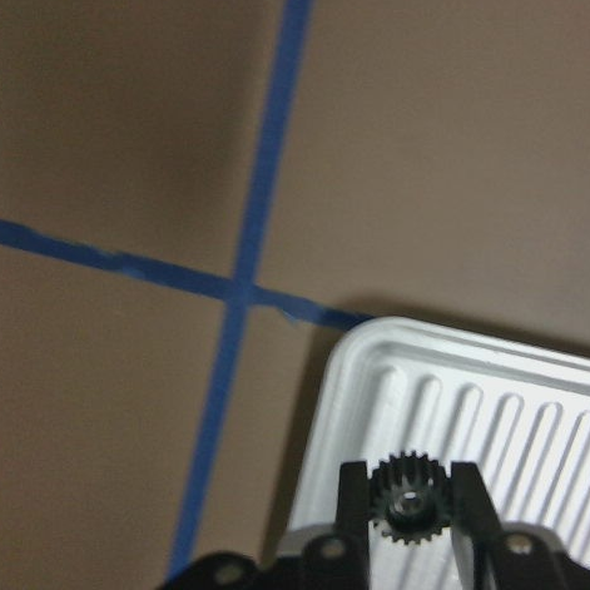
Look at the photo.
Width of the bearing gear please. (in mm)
19 mm
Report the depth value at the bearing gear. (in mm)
143 mm
